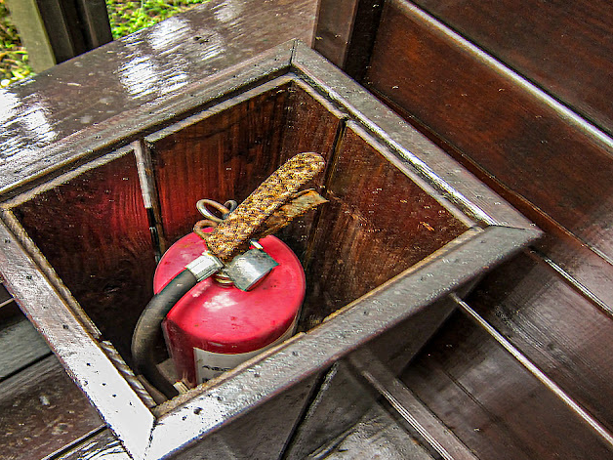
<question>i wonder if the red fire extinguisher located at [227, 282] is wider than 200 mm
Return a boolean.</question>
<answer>false</answer>
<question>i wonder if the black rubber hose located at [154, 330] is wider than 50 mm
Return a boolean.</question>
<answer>false</answer>
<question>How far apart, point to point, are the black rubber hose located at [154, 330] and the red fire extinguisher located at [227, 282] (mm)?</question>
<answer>97 mm</answer>
